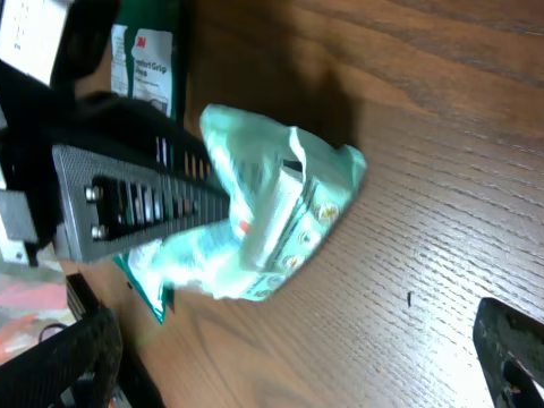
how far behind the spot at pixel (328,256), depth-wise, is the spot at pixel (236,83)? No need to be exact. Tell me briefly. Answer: Depth-wise, the spot at pixel (236,83) exceeds the spot at pixel (328,256) by 4 centimetres.
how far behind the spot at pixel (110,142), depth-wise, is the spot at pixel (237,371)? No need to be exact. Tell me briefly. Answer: Depth-wise, the spot at pixel (237,371) exceeds the spot at pixel (110,142) by 11 centimetres.
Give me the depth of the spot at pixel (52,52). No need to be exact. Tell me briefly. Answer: Relative to the camera, the spot at pixel (52,52) sits at a depth of 15 centimetres.
